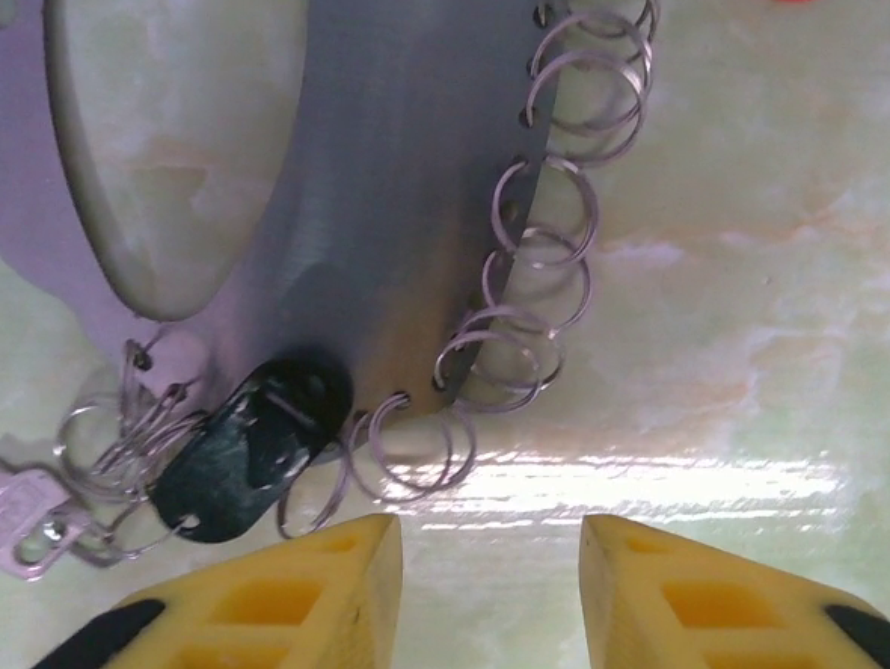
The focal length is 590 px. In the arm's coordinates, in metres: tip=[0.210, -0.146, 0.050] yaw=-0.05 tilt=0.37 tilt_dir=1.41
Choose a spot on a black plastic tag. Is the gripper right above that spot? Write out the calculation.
Black plastic tag: pixel (249, 449)
Spot straight below the gripper: (483, 428)
Error right in the picture ≈ -0.047 m
Error up in the picture ≈ 0.001 m
Picture right, in the arm's axes = (cos(yaw), sin(yaw)) = (cos(-0.05), sin(-0.05)) = (0.999, -0.050)
Picture up, in the arm's axes = (-sin(yaw), cos(yaw)) = (0.050, 0.999)
Move = error right × picture right + error up × picture up = -0.047 × (0.999, -0.050) + 0.001 × (0.050, 0.999) = (-0.047, 0.003) m
New position = tip + move = (0.210, -0.146) + (-0.047, 0.003) = (0.163, -0.143) m
Distance to move = √((-0.047)² + 0.003²) = 0.047 m
Lined up (within 0.02 m)? 0.047 ≥ 0.02, so no
